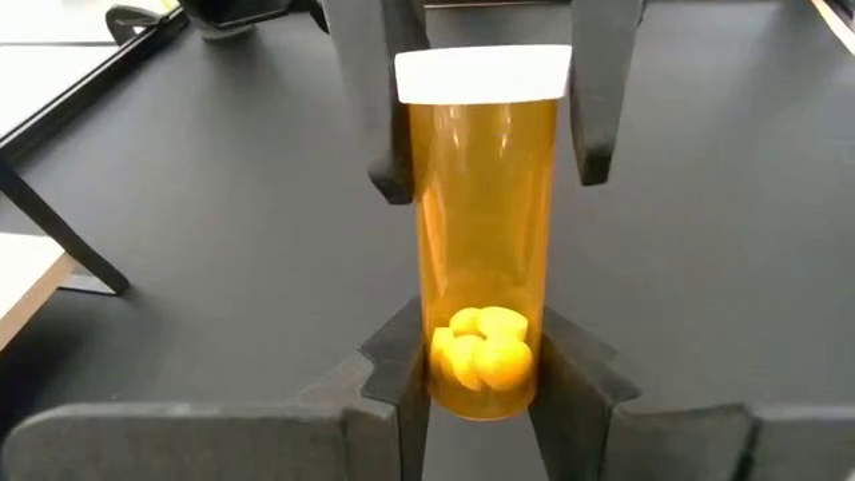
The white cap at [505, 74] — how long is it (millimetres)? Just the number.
26

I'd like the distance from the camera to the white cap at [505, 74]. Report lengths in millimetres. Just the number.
61

